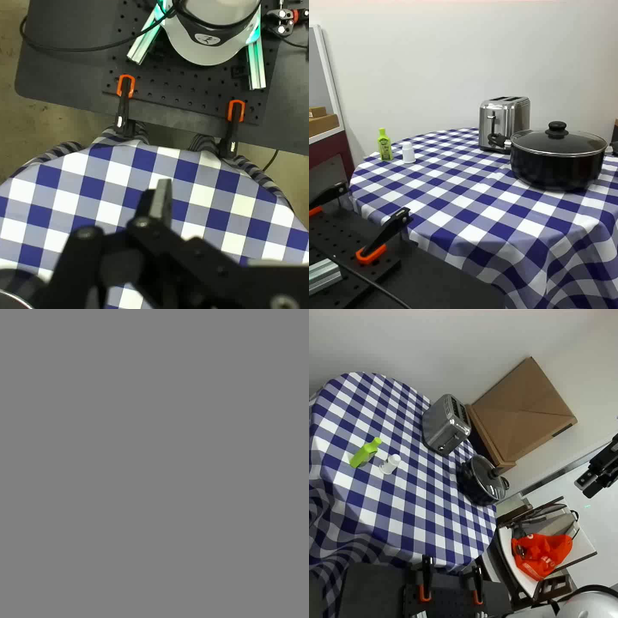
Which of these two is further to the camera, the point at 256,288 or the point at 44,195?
the point at 44,195

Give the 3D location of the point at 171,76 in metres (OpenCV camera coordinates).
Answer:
(0.031, -0.141, 0.569)

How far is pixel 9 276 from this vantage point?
0.634 metres

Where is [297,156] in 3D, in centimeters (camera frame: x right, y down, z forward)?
(61.1, 1.0, 128.0)

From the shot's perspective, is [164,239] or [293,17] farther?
[293,17]

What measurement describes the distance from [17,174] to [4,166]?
35.14 inches

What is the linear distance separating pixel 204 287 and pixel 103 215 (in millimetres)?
597

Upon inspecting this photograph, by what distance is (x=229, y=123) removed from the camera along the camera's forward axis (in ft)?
1.822

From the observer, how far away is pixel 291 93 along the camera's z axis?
55.6 centimetres

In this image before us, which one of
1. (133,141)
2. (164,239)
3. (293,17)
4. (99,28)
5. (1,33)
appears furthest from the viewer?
(1,33)

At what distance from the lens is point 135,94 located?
0.581m

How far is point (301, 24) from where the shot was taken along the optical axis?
538 mm

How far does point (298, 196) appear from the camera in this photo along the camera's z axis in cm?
129.0

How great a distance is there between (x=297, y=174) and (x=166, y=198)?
129.9cm

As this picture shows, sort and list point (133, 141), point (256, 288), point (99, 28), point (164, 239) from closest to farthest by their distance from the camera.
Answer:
1. point (256, 288)
2. point (164, 239)
3. point (99, 28)
4. point (133, 141)

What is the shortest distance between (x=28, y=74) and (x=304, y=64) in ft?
1.659

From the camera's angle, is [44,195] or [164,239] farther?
[44,195]

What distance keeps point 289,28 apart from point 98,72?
1.147ft

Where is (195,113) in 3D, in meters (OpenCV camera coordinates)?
(0.076, -0.076, 0.581)

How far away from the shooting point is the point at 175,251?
3.69 inches

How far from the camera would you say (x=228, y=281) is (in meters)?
0.080

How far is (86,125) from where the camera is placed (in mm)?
1433

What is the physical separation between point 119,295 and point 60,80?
43.6cm
